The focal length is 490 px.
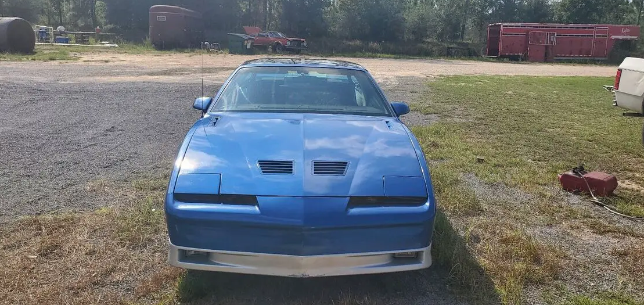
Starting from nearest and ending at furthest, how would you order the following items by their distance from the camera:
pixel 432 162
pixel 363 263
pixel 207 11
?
pixel 363 263 → pixel 432 162 → pixel 207 11

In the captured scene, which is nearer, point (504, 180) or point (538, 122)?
point (504, 180)

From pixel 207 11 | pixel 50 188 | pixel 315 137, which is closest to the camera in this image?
pixel 315 137

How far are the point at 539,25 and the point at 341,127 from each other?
38.2 meters

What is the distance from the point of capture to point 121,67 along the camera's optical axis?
64.1ft

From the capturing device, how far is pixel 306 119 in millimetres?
3780

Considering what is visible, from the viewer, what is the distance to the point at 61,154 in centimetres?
611

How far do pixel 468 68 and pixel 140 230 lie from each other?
2410 centimetres

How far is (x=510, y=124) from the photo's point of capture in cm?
904

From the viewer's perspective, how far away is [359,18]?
4785 centimetres

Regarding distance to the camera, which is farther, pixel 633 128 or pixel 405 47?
pixel 405 47

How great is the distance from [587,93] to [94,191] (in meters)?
14.0

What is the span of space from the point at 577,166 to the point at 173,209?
17.2 feet

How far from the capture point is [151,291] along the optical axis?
119 inches

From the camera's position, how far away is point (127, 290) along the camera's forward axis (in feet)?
9.97

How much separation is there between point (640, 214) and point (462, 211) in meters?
1.65

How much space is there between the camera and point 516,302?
295 centimetres

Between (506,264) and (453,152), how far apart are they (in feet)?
11.4

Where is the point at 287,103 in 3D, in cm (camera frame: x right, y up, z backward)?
(-29, 41, -417)

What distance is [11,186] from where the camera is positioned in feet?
15.9

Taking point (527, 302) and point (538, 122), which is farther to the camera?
point (538, 122)

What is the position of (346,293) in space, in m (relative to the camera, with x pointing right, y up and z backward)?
(0.15, -0.86, -3.00)

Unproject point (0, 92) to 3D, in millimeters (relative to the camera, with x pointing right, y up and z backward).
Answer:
(-7294, 1369, -11287)
